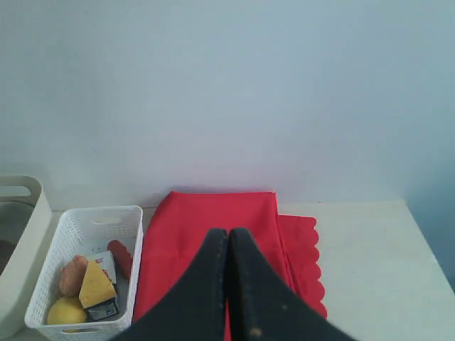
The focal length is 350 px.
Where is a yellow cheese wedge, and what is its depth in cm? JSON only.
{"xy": [97, 289], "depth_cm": 54.5}
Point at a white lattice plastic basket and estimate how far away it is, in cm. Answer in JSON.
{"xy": [84, 232], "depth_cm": 69.3}
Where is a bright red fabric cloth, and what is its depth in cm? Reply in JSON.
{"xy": [183, 217], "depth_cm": 70.1}
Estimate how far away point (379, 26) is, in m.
0.505
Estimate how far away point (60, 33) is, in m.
0.496
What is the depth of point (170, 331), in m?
0.062
